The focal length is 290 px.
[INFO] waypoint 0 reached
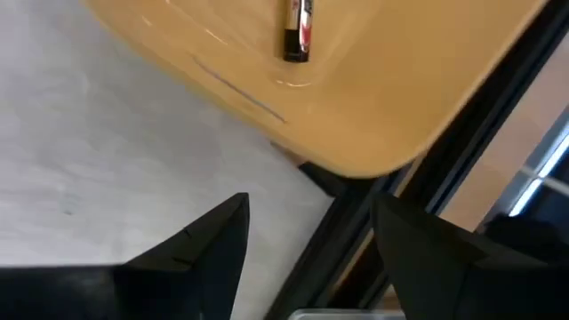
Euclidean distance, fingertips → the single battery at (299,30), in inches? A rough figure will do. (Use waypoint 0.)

3

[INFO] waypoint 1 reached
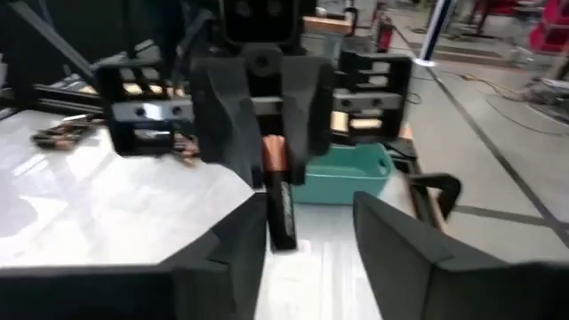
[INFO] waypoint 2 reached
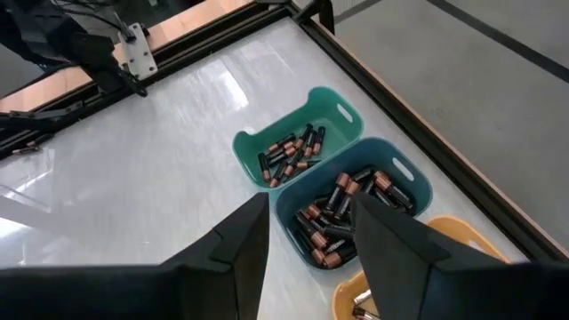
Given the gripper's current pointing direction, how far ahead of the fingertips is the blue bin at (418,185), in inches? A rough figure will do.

7

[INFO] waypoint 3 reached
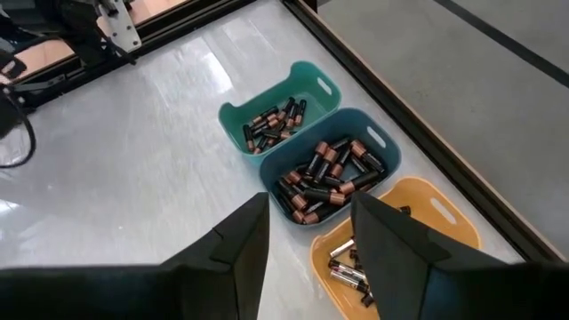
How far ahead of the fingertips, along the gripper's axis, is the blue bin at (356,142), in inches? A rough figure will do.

11

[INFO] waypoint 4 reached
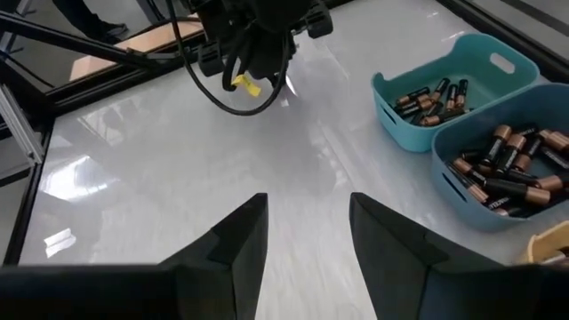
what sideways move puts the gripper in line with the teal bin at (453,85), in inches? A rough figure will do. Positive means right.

8

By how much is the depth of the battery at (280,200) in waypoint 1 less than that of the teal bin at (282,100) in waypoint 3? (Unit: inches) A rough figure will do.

13

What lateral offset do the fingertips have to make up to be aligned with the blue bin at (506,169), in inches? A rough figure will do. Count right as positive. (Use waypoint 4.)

8

